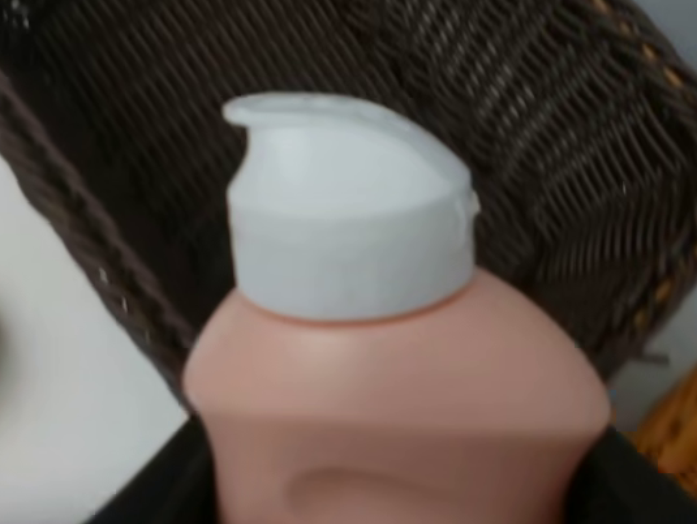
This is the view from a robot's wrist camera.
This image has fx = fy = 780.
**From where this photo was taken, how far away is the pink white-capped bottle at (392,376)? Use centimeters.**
About 8.2 cm

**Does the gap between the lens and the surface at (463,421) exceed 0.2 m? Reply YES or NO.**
NO

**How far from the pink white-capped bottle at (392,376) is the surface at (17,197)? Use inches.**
About 12.0 in

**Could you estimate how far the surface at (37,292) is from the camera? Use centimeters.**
About 33.5 cm

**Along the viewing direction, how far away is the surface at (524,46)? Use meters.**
About 0.324 m

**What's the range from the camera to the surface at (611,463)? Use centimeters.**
About 10.3 cm

